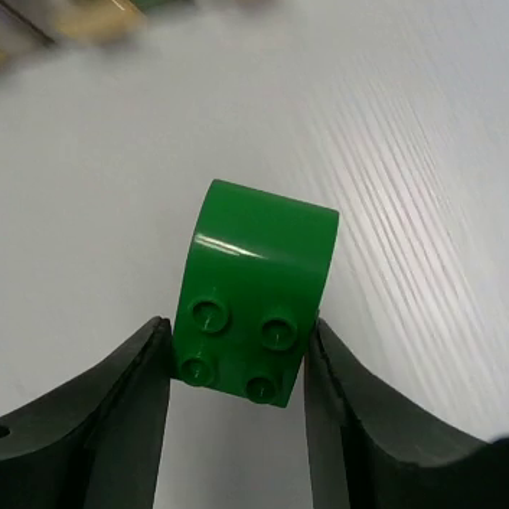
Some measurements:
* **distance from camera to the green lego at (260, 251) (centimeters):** 12.4
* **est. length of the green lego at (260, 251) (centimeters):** 4.8
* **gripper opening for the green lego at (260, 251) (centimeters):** 3.1
